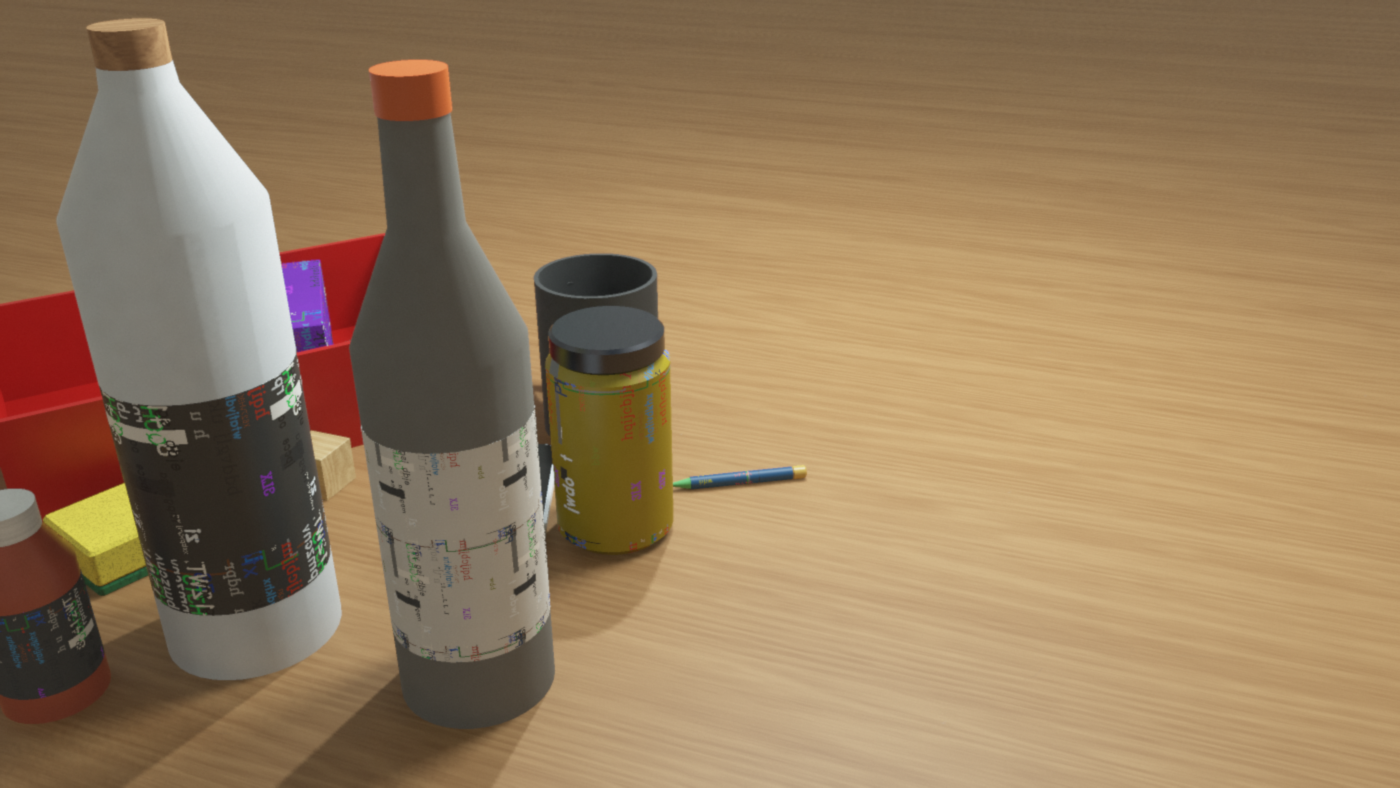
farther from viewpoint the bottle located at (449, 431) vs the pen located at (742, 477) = The pen.
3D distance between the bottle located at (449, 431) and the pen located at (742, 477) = 29.6 cm.
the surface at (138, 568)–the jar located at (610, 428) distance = 28.0 cm.
